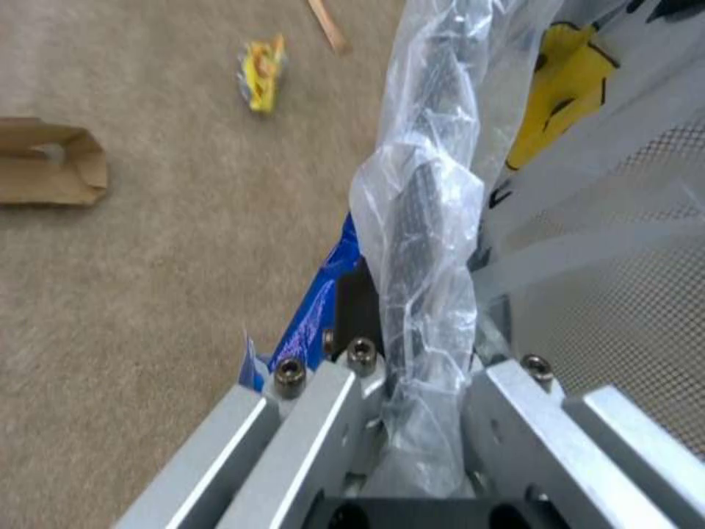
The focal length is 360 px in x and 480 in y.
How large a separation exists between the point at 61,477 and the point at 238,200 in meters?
0.28

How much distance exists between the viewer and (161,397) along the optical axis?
369 mm

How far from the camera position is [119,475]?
34.0 centimetres

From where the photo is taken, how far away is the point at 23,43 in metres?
0.46

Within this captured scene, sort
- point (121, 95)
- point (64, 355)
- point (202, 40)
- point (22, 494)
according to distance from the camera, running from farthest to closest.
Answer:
1. point (202, 40)
2. point (121, 95)
3. point (64, 355)
4. point (22, 494)

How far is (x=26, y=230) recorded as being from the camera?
0.39m

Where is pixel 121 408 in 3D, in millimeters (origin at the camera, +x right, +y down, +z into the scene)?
(-233, 108, 357)

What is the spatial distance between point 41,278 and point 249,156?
250 millimetres

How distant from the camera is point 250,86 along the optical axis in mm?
486

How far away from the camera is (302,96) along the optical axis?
0.53 m

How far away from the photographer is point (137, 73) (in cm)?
48.3

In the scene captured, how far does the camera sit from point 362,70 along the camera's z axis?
0.56m

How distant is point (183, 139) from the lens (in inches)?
18.38

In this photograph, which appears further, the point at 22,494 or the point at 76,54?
the point at 76,54

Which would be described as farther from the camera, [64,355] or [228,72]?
[228,72]

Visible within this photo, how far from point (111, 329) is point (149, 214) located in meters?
0.11

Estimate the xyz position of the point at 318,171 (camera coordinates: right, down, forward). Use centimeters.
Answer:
(-4.7, -9.7, 49.3)

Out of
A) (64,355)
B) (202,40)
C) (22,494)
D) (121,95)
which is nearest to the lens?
(22,494)

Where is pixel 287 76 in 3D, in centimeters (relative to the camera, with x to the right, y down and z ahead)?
(-9.7, -21.3, 53.3)

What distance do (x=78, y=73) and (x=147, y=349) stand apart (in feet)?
1.00

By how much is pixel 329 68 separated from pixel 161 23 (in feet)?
0.81

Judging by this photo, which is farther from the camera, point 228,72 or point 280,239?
point 228,72

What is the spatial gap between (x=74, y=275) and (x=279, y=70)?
0.32 metres
